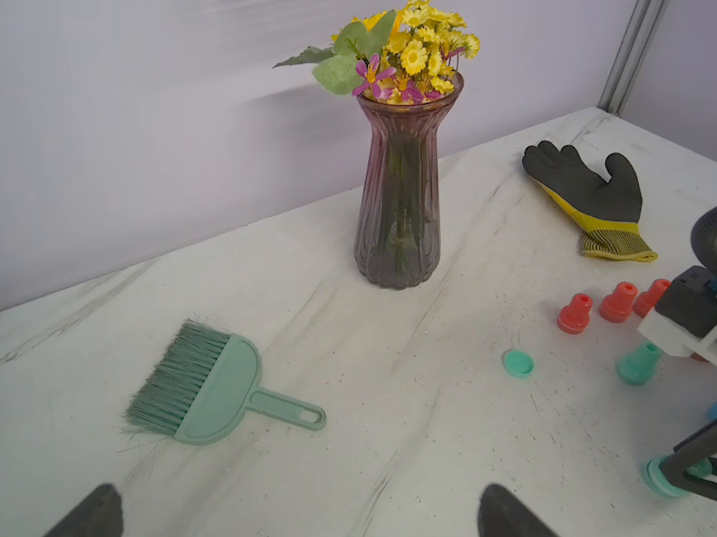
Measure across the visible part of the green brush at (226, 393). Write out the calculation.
Real span: about 19.0 cm
Endpoints: (154, 370), (323, 425)
Span in the image = sqrt((323 - 154)^2 + (425 - 370)^2) = 178 px
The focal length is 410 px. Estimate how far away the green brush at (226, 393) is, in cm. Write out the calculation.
Depth = focal length * real span / span in the image = 410 * 19.0 / 178 = 43.8 cm
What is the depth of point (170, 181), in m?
0.552
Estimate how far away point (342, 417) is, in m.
0.391
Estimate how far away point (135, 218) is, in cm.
56.1
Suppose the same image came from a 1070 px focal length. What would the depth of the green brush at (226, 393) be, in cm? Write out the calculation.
Depth = focal length * real span / span in the image = 1070 * 19.0 / 178 = 114.2 cm
